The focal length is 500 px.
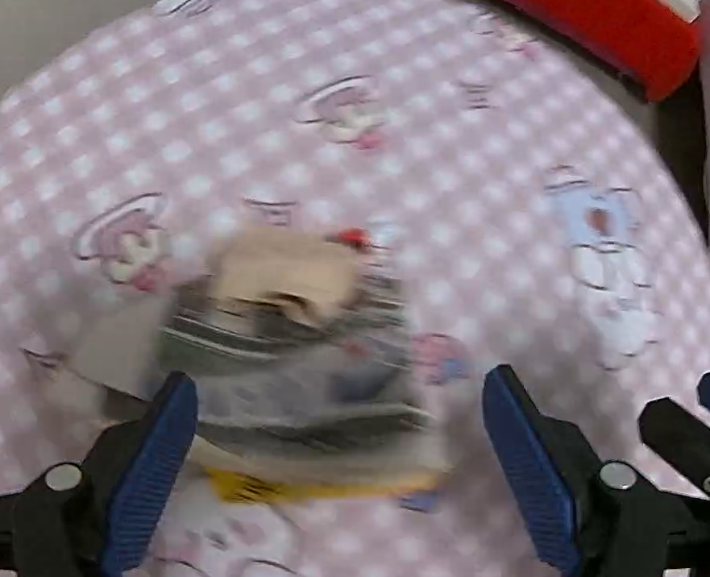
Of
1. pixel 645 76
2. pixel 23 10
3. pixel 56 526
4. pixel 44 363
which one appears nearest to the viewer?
pixel 56 526

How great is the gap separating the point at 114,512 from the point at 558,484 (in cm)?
7.7

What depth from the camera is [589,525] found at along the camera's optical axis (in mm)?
71

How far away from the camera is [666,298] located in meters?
0.305

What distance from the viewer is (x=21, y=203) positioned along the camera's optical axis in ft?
0.741

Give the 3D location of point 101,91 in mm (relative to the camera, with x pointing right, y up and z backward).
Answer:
(-151, 115, -250)

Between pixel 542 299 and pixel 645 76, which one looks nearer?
pixel 542 299

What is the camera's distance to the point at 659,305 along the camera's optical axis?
11.92 inches

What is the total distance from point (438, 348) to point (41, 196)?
9.15 inches

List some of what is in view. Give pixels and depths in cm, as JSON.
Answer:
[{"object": "checked tablecloth", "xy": [495, 161], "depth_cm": 29.6}]

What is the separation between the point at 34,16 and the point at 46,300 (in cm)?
46.6

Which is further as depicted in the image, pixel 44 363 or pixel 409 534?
pixel 409 534

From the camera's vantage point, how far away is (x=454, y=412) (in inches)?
10.04

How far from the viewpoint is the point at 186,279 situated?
239 mm

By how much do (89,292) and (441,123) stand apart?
0.227 m

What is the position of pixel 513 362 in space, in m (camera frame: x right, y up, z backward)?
(0.090, -0.042, -0.269)

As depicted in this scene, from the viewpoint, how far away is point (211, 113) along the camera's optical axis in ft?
0.860

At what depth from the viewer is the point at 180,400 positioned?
0.350 feet
